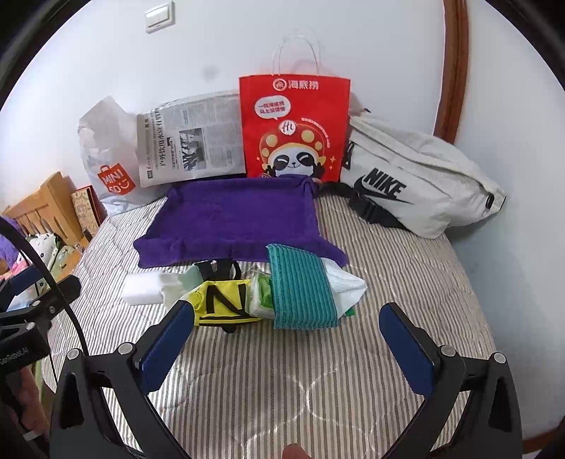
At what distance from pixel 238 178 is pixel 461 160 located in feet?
1.62

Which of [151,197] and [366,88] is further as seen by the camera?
[151,197]

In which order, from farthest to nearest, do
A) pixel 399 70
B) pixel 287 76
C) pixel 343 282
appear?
pixel 399 70 > pixel 287 76 > pixel 343 282

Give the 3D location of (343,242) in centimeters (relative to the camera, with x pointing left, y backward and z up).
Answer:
(-10.7, -39.8, -0.5)

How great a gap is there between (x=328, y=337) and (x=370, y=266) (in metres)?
0.15

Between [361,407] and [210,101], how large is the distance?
597 mm

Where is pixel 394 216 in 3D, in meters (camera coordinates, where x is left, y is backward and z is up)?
(-0.230, -0.423, 0.049)

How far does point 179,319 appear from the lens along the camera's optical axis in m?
0.09

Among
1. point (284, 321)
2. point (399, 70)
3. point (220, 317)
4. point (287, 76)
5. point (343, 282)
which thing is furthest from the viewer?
point (399, 70)

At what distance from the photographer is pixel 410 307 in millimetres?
297

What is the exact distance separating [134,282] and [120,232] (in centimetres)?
22.6

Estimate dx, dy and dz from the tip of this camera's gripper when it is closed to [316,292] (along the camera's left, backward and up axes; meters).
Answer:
(-0.037, -0.142, -0.031)

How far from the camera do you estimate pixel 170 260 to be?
349 millimetres

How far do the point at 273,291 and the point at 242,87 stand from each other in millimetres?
395

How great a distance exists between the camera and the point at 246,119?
16.26 inches

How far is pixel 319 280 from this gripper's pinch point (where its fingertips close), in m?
0.16

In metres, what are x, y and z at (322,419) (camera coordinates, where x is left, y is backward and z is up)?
(-0.044, -0.193, -0.217)

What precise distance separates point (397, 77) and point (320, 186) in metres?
0.38

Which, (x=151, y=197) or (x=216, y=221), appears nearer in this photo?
(x=216, y=221)

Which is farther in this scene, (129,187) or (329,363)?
(129,187)

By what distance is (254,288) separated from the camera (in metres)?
0.27

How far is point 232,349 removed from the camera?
26.0 cm

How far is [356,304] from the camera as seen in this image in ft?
1.01

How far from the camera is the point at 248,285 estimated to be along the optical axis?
289 millimetres

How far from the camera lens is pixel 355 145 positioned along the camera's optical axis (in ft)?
1.43

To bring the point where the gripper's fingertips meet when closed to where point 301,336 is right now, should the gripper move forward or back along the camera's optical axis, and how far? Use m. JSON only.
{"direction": "forward", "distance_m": 0.146}

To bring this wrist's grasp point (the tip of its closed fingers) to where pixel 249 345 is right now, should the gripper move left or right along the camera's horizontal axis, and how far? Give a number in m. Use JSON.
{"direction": "left", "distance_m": 0.051}
